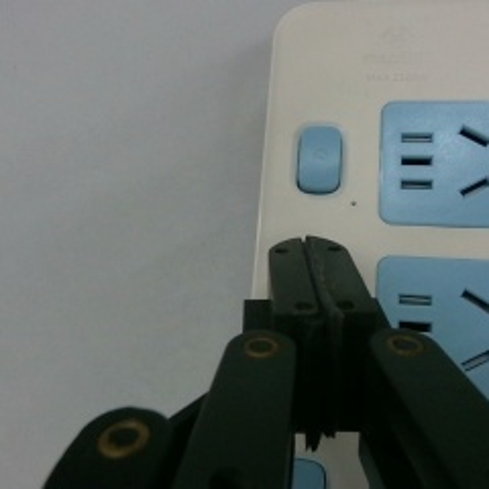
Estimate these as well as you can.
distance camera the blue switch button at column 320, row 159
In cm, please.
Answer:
About 11.6 cm
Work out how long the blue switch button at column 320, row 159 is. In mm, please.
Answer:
About 18 mm
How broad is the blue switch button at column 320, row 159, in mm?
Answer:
About 11 mm
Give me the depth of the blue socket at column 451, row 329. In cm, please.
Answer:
About 10.4 cm
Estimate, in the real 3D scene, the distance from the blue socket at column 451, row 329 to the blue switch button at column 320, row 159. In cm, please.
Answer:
About 5.3 cm
